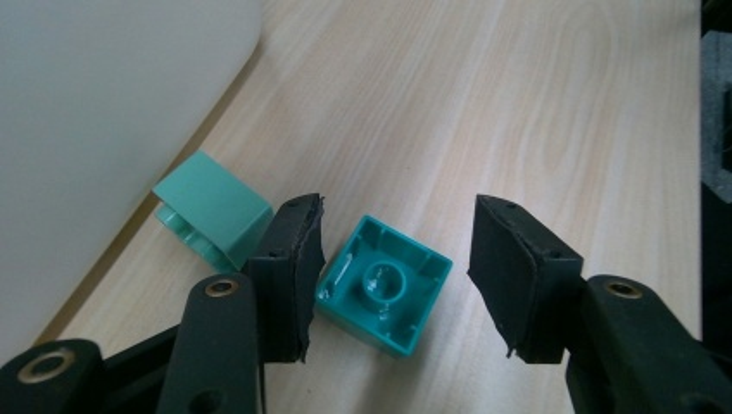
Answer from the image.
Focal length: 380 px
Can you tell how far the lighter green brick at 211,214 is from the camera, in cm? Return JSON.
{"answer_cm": 10.8}

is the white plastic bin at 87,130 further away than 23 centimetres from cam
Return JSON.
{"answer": false}

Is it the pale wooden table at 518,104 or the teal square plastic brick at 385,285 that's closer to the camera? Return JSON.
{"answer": "teal square plastic brick"}

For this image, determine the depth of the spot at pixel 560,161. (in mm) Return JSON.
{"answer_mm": 164}

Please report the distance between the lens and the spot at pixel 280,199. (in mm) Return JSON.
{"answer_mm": 147}

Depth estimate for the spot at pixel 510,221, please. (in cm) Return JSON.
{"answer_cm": 8.6}

